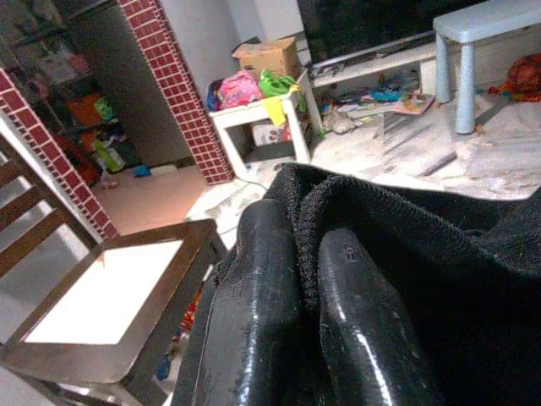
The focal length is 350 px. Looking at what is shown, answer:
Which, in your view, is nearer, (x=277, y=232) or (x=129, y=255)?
(x=277, y=232)

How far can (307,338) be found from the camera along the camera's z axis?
6.8 centimetres

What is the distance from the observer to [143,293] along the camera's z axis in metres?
0.686

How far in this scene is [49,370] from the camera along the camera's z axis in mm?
614

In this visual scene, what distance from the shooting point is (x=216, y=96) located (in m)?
1.746

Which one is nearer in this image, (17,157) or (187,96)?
(17,157)

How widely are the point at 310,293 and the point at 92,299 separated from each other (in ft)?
2.639

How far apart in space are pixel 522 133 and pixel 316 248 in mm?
1608

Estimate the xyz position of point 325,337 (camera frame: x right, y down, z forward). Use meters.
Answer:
(0.009, 0.024, 0.060)

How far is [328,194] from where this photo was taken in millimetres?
84

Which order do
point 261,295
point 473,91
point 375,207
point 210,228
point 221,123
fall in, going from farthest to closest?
point 221,123 > point 473,91 > point 210,228 > point 375,207 > point 261,295

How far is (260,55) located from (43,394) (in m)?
1.464

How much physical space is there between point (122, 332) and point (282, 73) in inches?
52.75

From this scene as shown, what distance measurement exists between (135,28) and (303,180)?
5.662ft

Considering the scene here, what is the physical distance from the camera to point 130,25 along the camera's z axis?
4.965 ft

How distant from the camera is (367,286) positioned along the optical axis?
0.205ft

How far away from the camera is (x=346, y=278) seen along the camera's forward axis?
64 millimetres

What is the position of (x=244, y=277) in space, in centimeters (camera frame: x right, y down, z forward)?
(-0.6, 1.4, 6.6)

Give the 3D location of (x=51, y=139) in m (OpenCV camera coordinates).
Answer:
(-0.633, -0.182, 0.970)

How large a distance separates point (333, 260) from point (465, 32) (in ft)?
5.180

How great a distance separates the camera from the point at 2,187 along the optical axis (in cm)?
82.6

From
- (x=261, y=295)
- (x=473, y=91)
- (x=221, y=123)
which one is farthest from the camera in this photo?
(x=221, y=123)

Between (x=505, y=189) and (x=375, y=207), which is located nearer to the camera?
(x=375, y=207)
